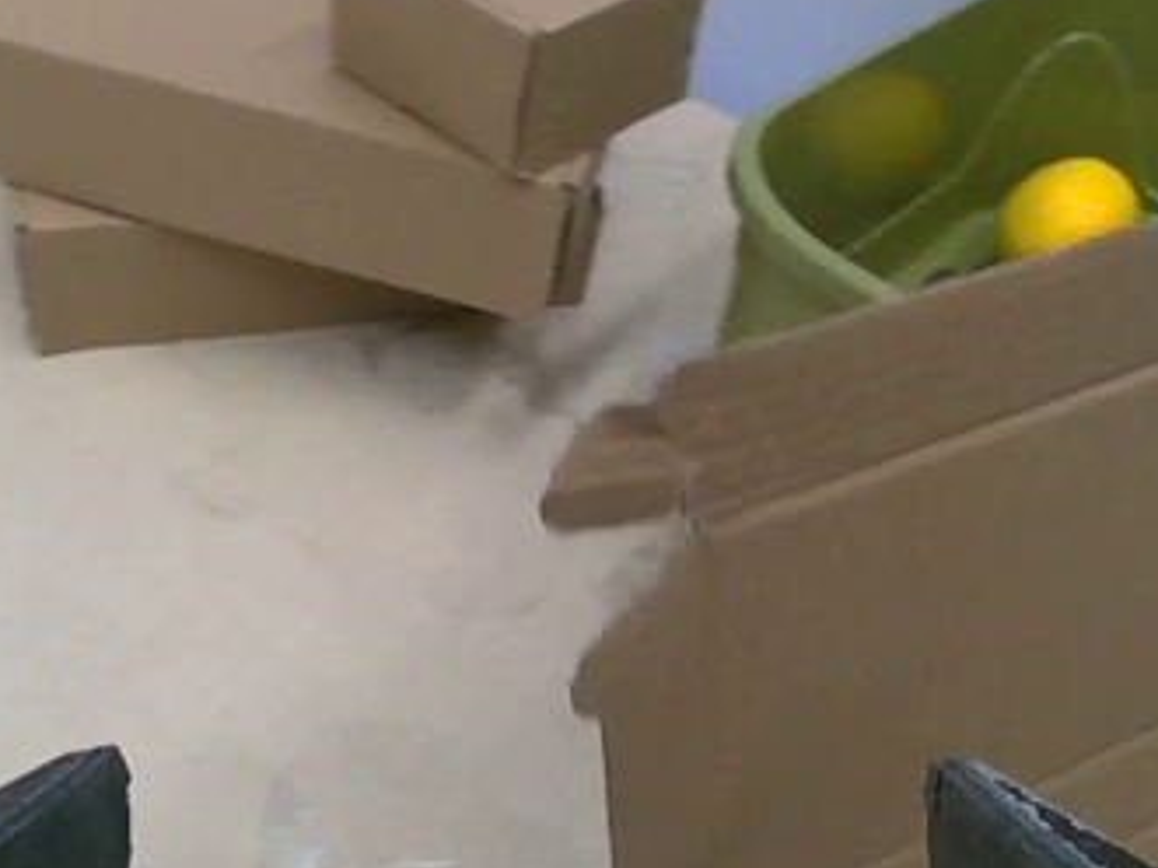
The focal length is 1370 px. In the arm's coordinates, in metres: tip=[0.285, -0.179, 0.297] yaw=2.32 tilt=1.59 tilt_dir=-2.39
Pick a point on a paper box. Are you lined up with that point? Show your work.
Paper box: at (1019, 519)
Going straight down, the gripper lands: below the picture
Offset right in the picture: about 0.076 m
Offset up in the picture: about 0.062 m
Picture right, in the arm's axes = (cos(yaw), sin(yaw)) = (cos(2.32), sin(2.32)) = (-0.681, 0.732)
Picture up, in the arm's axes = (-sin(yaw), cos(yaw)) = (-0.732, -0.681)
Move = offset right * picture right + offset up * picture up = 0.076 * (-0.681, 0.732) + 0.062 * (-0.732, -0.681) = (-0.097, 0.013) m
Target = tip + move = (0.285, -0.179) + (-0.097, 0.013) = (0.188, -0.166) m
Length of the move = sqrt((-0.097)^2 + 0.013^2) = 0.098 m
Lined up (within 0.02 m)? 0.098 >= 0.02, so no
